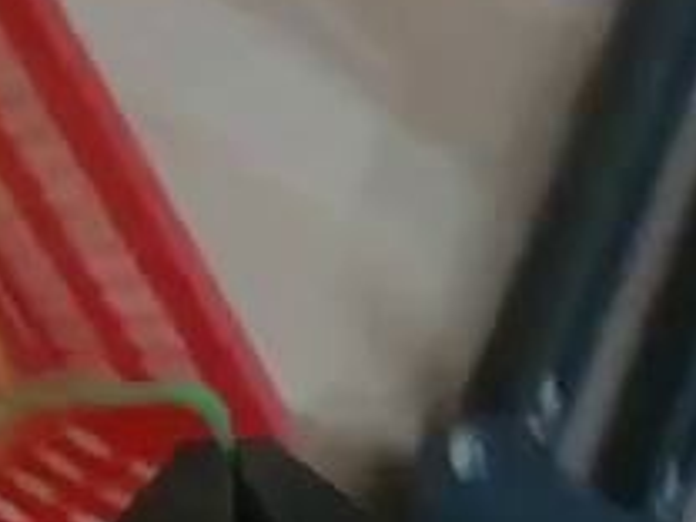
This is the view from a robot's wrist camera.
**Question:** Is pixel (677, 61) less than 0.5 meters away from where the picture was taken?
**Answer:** Yes.

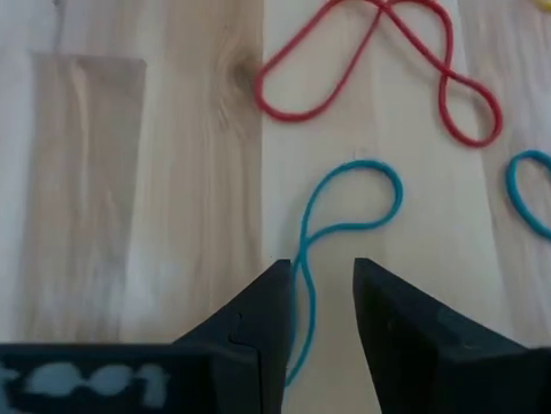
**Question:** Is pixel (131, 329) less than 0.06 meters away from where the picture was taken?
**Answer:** No.

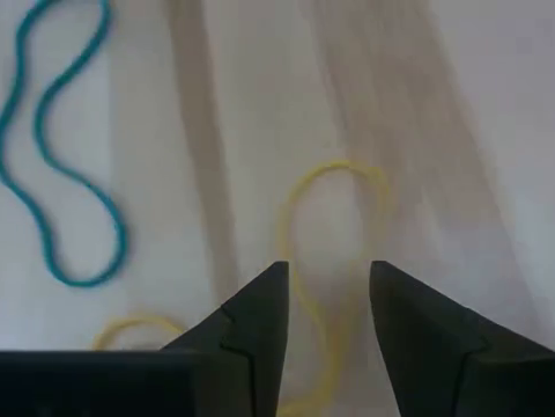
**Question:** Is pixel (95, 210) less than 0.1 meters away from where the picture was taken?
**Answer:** No.

